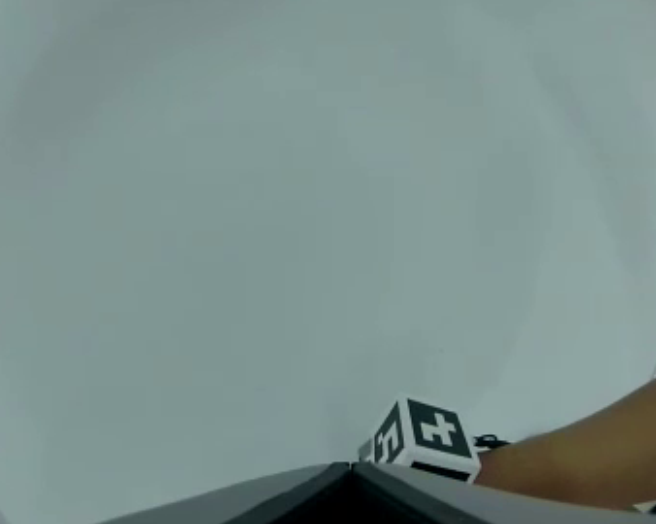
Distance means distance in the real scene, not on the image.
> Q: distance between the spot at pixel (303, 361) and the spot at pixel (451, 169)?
roughly 27.0cm
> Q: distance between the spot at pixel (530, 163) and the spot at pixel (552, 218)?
roughly 8.0cm
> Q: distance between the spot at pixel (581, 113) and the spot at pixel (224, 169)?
roughly 51.0cm
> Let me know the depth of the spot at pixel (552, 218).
roughly 34.1cm
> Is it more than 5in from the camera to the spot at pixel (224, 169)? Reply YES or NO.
YES
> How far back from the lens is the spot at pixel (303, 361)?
roughly 30.7cm
